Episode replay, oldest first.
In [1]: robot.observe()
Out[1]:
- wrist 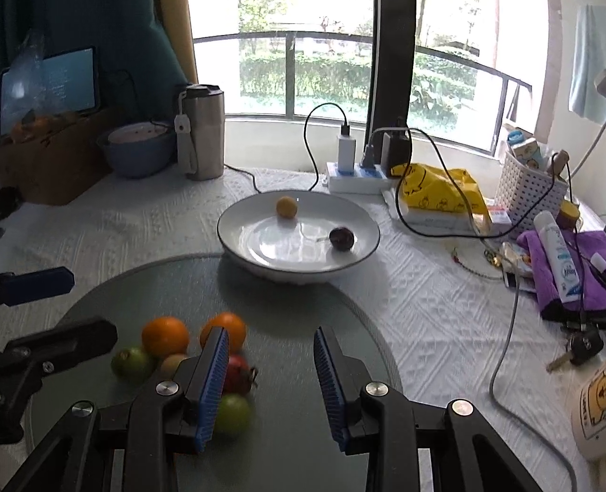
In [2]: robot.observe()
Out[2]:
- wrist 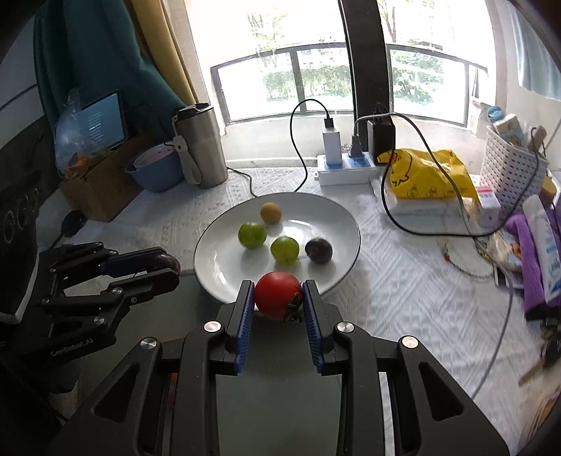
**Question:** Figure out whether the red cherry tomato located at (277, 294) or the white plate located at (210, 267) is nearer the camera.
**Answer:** the red cherry tomato

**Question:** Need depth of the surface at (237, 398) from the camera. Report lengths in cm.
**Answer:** 13.2 cm

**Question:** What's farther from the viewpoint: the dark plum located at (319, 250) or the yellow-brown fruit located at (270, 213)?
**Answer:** the yellow-brown fruit

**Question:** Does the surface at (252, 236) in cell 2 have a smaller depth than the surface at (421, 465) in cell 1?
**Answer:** no

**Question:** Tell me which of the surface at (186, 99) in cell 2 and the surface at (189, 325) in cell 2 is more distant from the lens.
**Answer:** the surface at (186, 99) in cell 2

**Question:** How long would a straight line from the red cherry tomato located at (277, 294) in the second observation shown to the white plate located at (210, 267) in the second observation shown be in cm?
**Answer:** 13.7 cm

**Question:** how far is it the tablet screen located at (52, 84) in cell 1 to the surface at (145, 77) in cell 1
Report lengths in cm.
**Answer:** 21.0 cm

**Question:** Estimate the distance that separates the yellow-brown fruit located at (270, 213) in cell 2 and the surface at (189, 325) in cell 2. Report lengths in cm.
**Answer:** 16.6 cm

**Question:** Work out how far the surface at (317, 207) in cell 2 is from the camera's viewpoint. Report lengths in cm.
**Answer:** 26.9 cm

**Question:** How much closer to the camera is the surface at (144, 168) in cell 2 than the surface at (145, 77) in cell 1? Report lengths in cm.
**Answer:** 5.7 cm

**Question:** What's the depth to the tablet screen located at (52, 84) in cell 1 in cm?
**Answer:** 35.1 cm

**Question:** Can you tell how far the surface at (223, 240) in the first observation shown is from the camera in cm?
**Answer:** 28.3 cm

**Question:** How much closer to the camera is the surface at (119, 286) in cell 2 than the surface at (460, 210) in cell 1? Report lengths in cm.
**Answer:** 26.3 cm

